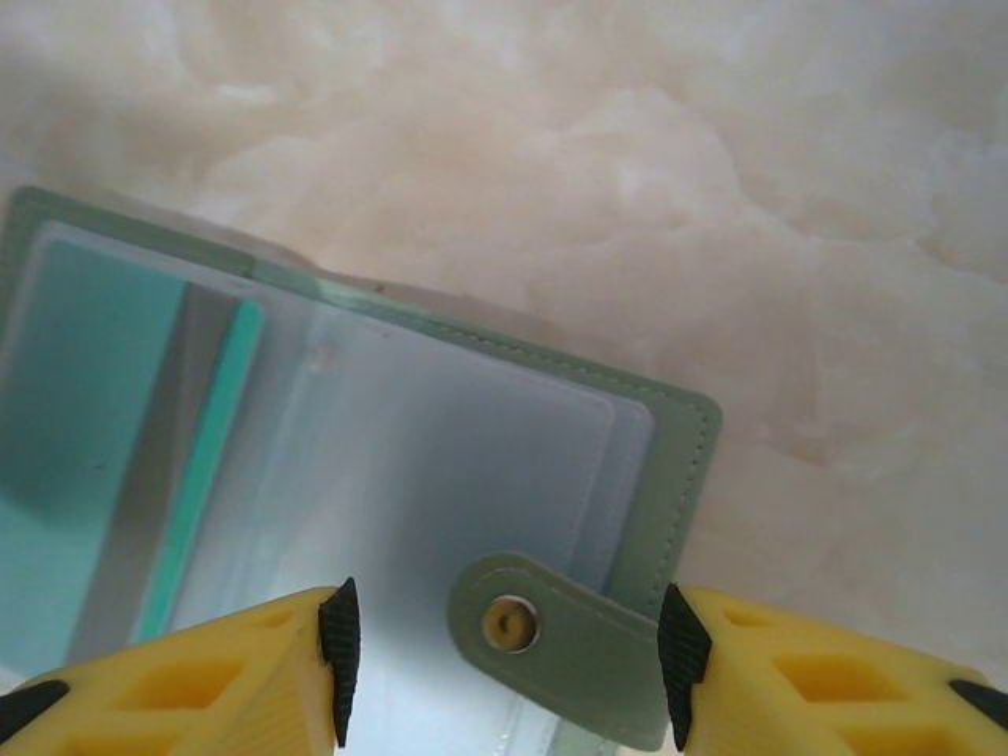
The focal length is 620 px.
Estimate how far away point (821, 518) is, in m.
0.114
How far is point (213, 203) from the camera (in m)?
0.137
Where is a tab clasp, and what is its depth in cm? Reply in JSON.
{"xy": [536, 630], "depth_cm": 11.2}
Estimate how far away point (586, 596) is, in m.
0.111
